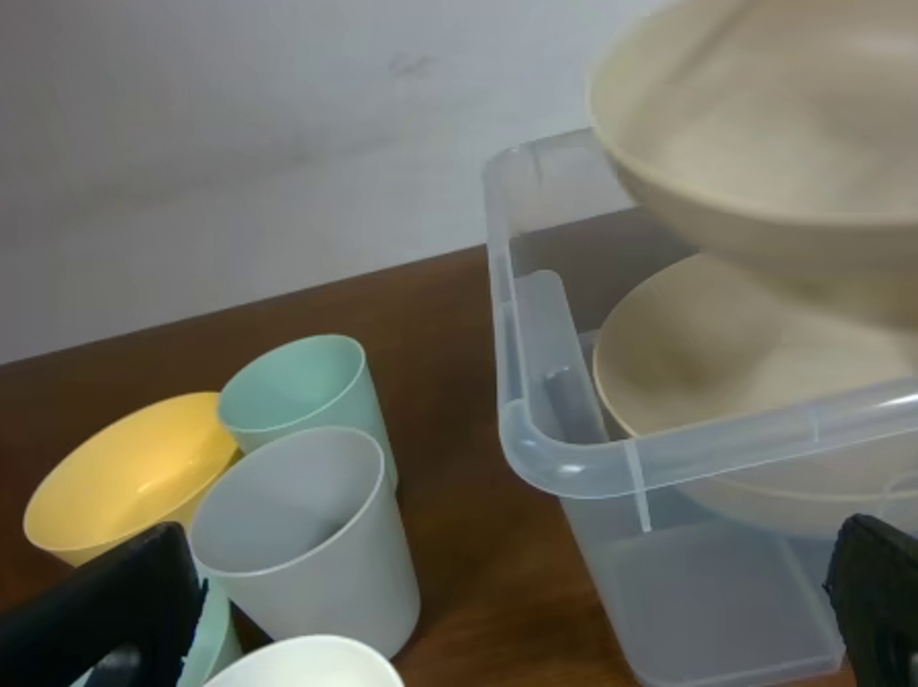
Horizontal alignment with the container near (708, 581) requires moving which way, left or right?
The container near (708, 581)? right.
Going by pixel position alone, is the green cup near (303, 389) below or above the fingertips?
In the frame, the green cup near (303, 389) is above the fingertips.
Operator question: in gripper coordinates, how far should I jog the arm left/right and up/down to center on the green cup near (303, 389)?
Move the gripper 11.9 centimeters to the left and 12.1 centimeters down.
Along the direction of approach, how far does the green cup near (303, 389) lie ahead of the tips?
Approximately 23.7 centimeters.
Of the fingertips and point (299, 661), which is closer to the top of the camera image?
The fingertips are closer to the top edge than point (299, 661).
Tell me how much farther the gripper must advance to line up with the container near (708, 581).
7.7 centimeters or so.
